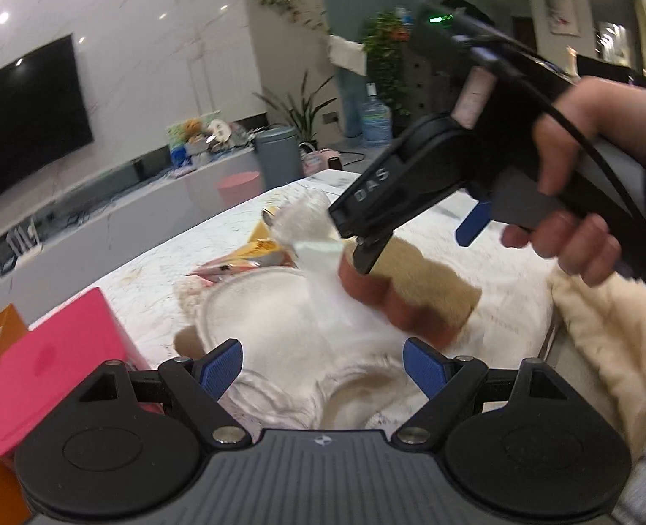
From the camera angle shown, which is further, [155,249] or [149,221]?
[149,221]

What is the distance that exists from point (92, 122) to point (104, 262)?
782mm

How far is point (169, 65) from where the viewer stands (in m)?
1.43

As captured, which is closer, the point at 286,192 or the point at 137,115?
the point at 286,192

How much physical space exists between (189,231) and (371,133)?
227.3 centimetres

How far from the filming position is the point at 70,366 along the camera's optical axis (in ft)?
0.46

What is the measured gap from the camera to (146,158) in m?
1.56

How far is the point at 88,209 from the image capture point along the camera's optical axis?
1.40 meters

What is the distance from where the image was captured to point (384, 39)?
2.22m

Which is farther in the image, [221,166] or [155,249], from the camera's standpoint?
[221,166]

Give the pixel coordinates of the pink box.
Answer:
[55,362]

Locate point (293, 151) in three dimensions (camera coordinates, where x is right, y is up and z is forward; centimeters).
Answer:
(-16.6, 62.5, 170.2)

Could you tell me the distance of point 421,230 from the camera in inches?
17.52

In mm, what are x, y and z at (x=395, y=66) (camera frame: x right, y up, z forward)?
(641, 1732, 2349)

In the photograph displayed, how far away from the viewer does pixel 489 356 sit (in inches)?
9.24

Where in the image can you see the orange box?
(1, 328)

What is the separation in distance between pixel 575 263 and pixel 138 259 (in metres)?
0.63

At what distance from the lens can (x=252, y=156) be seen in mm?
1761

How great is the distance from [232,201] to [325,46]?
5.326 feet
